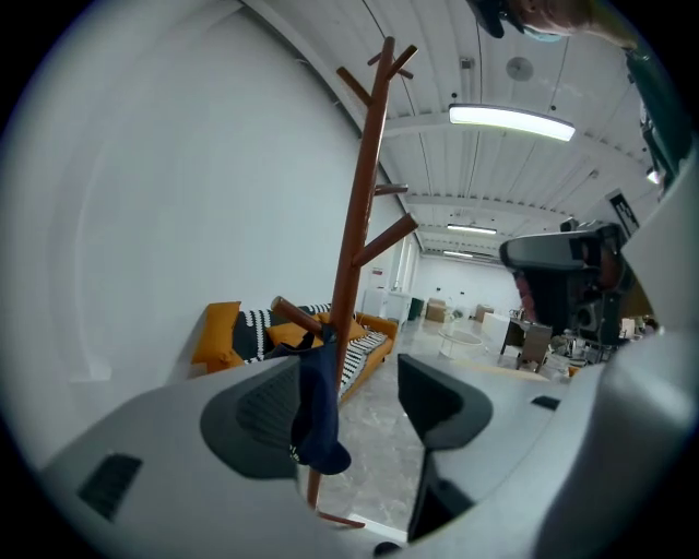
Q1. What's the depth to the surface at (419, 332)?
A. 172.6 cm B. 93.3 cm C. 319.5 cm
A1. C. 319.5 cm

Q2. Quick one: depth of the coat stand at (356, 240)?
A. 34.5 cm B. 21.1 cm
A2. B. 21.1 cm

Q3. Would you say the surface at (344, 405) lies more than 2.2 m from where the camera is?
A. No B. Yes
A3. A. No

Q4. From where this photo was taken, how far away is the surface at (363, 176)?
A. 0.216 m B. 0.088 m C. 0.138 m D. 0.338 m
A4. A. 0.216 m

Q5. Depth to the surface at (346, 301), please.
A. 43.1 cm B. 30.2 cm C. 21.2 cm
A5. C. 21.2 cm

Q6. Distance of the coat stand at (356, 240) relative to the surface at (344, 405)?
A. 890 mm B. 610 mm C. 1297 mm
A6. C. 1297 mm

